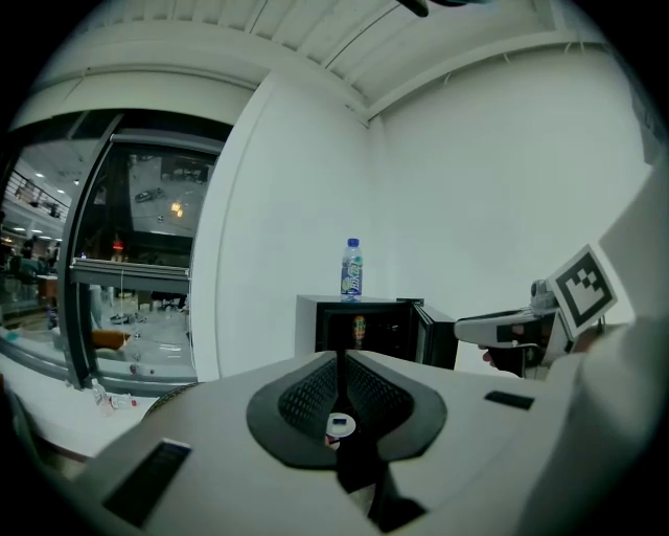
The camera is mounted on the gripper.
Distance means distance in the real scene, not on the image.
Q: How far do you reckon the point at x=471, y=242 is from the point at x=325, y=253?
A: Around 790 millimeters
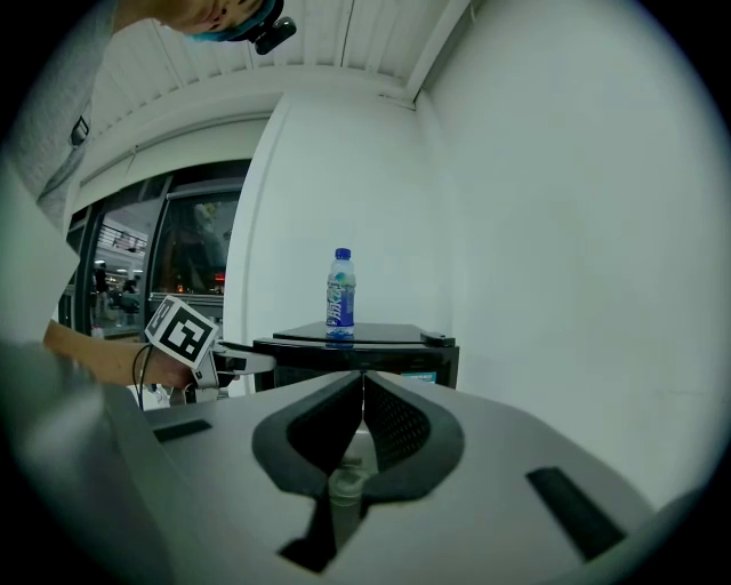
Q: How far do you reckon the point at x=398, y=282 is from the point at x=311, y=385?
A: Around 732 millimeters
